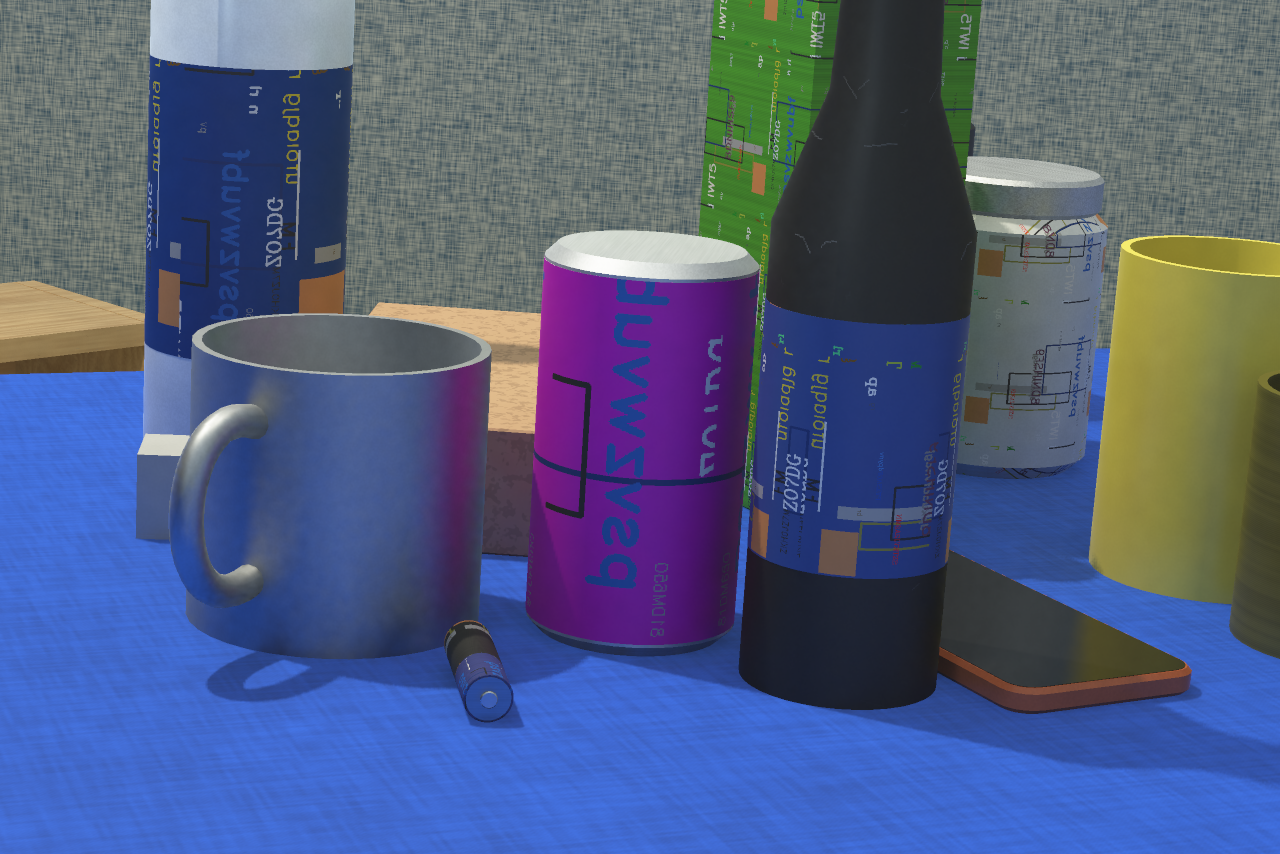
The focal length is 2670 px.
### hey which is further back, the jar @ (1031, 316) or the mug @ (332, 484)
The more distant is the jar.

### How far does the battery @ (478, 671) sit from the can @ (640, 440)?
That's roughly 9.1 centimeters.

### How far away from the viewer does pixel (595, 627) sit?
Its depth is about 81.1 centimeters.

